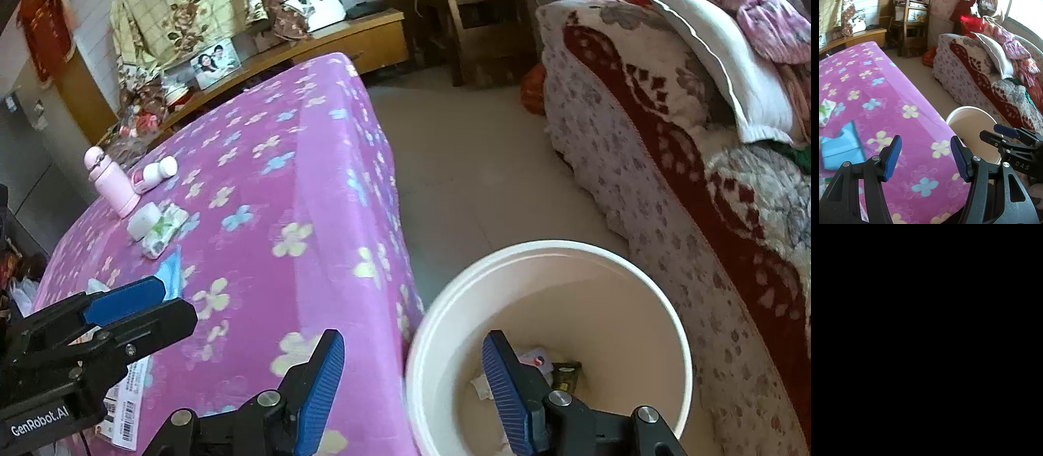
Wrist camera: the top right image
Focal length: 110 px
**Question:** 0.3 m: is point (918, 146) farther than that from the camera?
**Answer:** No

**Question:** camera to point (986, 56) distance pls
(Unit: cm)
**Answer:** 57.4

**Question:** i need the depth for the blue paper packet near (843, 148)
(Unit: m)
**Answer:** 0.131

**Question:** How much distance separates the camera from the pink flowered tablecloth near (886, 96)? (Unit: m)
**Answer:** 0.249

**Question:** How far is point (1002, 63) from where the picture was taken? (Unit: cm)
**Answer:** 50.2

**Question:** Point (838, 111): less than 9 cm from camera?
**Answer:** No

